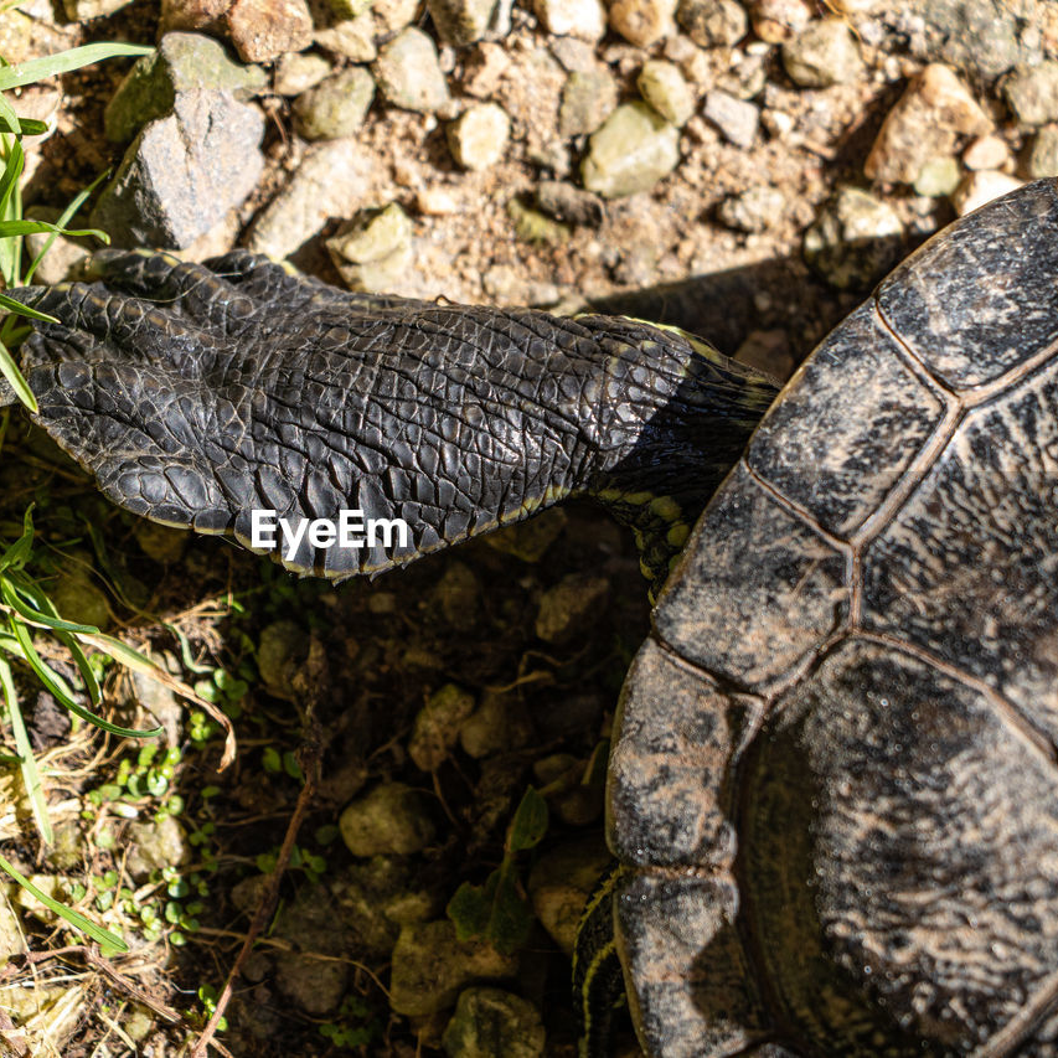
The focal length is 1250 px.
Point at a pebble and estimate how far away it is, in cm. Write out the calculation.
Position in the image: (185, 171)
Edge pixels: (112, 238), (257, 107)
Apparent span = sqrt((257 - 112)**2 + (238 - 107)**2) = 195 px
Physical span ~ 2.5 cm
Distance from the camera = focal length * physical span / apparent span = 1250 * 2.5 / 195 = 16.0 cm
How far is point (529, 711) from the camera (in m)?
0.162
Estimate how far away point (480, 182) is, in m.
0.172
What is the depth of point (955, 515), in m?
0.117
